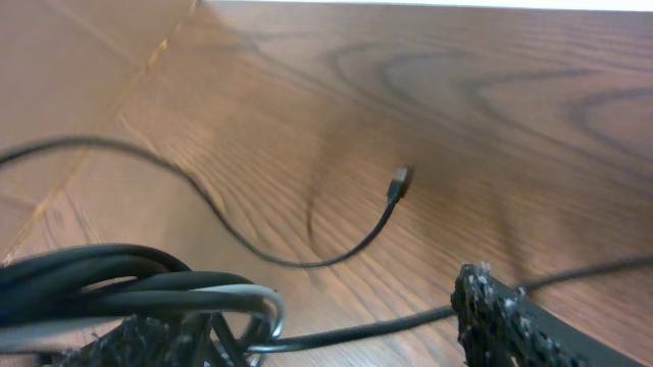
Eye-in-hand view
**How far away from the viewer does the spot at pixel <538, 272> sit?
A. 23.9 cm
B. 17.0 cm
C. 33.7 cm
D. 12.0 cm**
A

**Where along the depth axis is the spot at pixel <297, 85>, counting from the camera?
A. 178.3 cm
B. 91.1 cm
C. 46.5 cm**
C

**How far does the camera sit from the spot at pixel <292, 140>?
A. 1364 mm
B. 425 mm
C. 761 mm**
B

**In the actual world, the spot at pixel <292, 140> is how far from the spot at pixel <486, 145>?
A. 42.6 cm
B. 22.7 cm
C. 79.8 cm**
B

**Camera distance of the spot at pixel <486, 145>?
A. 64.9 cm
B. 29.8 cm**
B

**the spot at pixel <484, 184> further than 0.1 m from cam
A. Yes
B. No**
A

